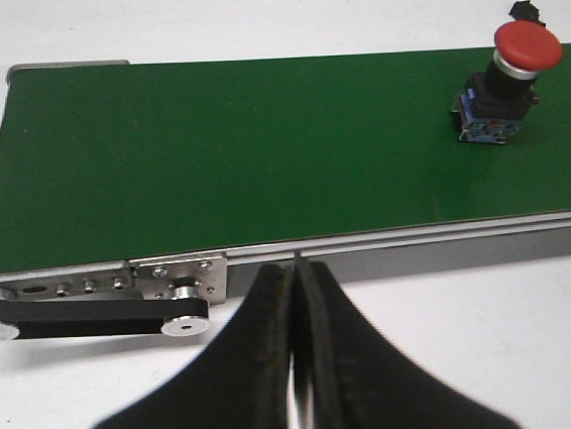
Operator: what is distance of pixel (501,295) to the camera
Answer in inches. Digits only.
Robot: 13.9
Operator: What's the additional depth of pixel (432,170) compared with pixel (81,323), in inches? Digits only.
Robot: 2.0
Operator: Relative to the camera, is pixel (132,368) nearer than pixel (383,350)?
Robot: No
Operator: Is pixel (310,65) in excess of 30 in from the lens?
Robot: No
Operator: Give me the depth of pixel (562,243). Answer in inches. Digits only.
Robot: 15.0
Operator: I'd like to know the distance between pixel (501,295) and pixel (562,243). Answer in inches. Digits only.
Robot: 2.9
